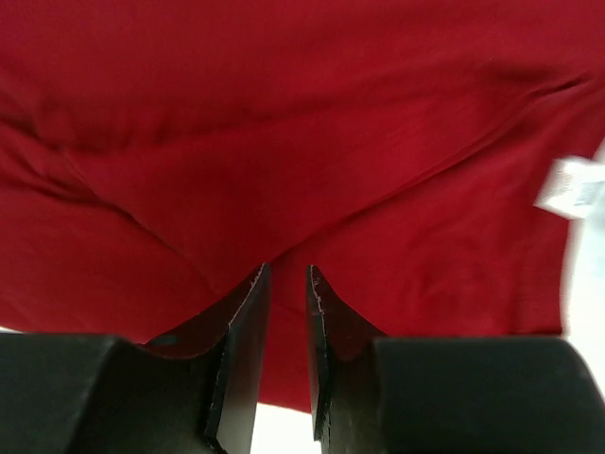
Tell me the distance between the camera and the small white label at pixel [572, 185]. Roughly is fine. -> 19 cm
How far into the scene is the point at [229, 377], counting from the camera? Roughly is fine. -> 8 cm
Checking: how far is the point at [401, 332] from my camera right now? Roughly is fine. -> 20 cm
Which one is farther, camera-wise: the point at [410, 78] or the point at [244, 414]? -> the point at [410, 78]
